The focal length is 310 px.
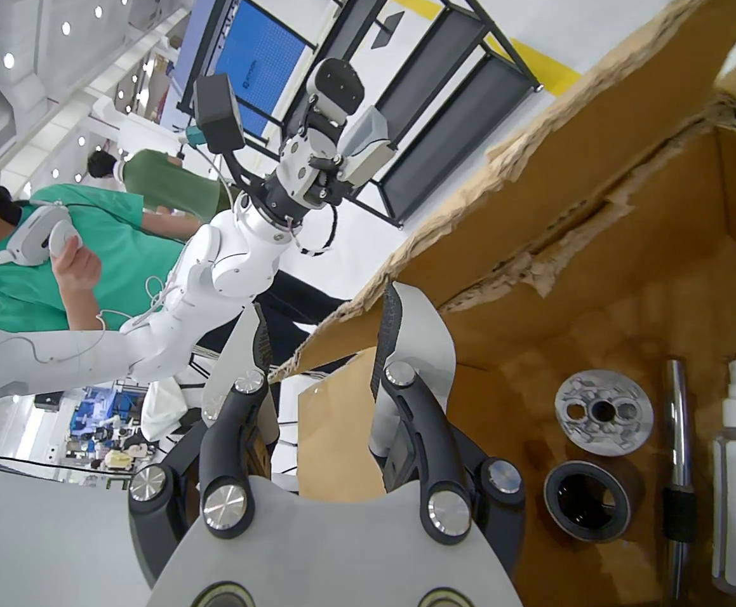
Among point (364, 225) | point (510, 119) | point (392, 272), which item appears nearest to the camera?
point (392, 272)

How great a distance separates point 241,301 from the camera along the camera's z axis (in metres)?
0.431

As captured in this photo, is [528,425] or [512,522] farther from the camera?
[528,425]

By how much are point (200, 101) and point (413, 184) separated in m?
1.421

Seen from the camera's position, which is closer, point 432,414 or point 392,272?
point 432,414

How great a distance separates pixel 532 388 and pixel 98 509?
0.488m

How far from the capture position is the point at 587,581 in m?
0.218

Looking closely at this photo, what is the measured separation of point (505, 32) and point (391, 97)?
0.667m

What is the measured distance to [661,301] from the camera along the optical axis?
22.7 cm

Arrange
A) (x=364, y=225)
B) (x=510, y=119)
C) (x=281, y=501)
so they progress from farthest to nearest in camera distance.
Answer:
(x=364, y=225)
(x=510, y=119)
(x=281, y=501)

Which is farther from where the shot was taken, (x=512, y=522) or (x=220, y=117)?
(x=220, y=117)

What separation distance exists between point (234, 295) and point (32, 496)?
306mm

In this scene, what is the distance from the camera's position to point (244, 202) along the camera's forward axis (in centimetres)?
32.6

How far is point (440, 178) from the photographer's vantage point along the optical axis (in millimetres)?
1410

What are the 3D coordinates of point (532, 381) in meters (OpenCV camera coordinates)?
(0.143, 0.070, 0.275)

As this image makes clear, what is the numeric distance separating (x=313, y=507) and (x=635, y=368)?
0.903 ft

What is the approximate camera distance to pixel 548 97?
1130mm

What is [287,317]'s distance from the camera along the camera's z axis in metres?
0.777

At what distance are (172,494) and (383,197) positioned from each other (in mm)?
1696

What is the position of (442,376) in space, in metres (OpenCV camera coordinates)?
(0.022, 0.023, 0.095)

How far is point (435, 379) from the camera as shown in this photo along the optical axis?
0.094m

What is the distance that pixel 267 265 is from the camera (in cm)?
37.2

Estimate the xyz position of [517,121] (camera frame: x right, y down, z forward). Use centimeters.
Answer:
(59.0, -72.5, 121.7)
